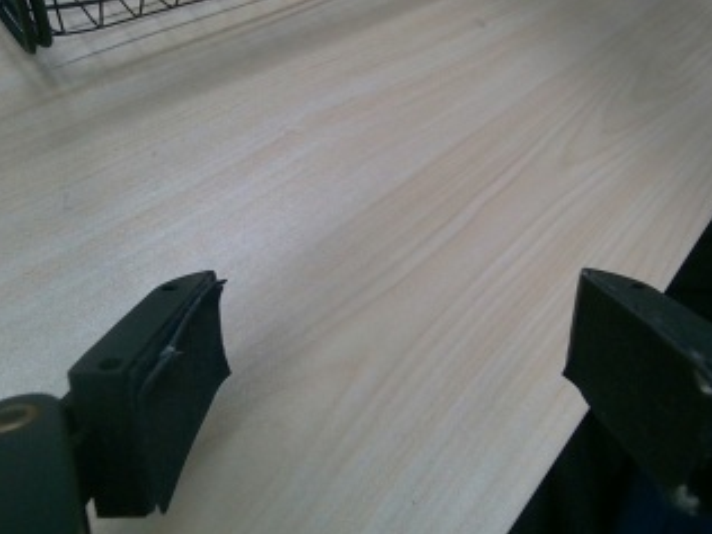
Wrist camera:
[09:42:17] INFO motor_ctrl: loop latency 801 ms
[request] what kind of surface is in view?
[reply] a light wood-grain tabletop
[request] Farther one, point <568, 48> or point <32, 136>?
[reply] Probably point <568, 48>.
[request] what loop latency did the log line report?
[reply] 801 ms
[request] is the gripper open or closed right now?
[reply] it's open
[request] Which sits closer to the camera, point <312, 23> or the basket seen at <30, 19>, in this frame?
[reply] The basket seen at <30, 19> is closer to the camera.
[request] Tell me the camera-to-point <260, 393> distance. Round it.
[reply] 14 centimeters or so.
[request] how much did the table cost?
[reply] i can't tell the price from a photo.
